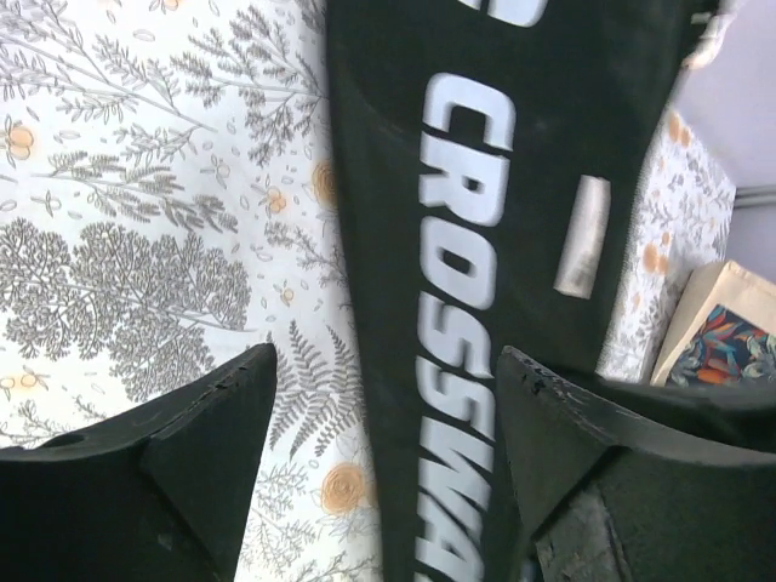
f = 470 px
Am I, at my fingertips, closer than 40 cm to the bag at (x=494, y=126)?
yes
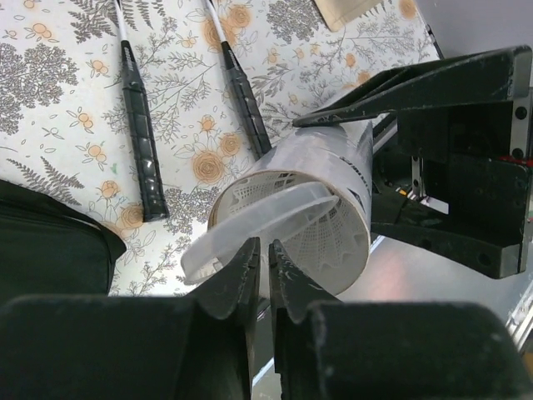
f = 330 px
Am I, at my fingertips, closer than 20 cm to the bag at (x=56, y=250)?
no
